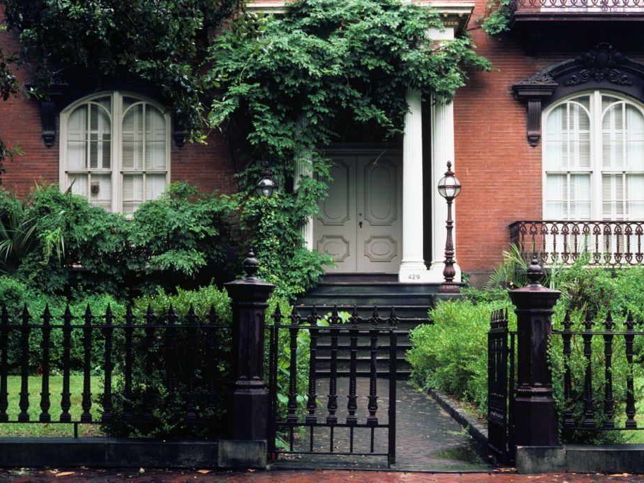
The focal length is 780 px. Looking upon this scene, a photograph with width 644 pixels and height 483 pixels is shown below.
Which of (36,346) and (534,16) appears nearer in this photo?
(36,346)

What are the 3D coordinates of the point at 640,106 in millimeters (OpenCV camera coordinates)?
(6365, -2691, 15497)

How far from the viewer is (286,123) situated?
14615 mm

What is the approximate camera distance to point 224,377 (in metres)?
6.33

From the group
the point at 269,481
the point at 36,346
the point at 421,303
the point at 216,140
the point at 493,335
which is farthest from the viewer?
the point at 216,140

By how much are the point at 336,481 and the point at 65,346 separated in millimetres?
2421

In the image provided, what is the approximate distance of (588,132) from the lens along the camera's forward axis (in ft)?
51.1

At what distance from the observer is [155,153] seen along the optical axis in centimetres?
1581

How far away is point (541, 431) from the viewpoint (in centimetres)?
593

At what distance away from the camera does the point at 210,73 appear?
29.8 ft

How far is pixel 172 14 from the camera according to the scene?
8.40 meters

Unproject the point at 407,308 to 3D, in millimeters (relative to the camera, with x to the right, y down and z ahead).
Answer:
(1424, 1112, 13041)

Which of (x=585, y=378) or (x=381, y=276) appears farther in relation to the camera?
(x=381, y=276)

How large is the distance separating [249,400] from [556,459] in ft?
7.84

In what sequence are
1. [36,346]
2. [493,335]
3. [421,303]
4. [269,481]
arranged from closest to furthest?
[269,481] → [493,335] → [36,346] → [421,303]

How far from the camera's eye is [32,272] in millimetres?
13554

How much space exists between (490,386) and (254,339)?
2120 millimetres

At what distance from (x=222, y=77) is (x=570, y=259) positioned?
8546mm

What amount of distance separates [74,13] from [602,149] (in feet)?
35.3

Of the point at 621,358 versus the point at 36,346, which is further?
the point at 36,346

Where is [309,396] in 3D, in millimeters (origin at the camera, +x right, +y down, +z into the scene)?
(-100, 1228, 6213)

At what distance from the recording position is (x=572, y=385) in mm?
6210

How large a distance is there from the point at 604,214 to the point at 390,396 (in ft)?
35.4
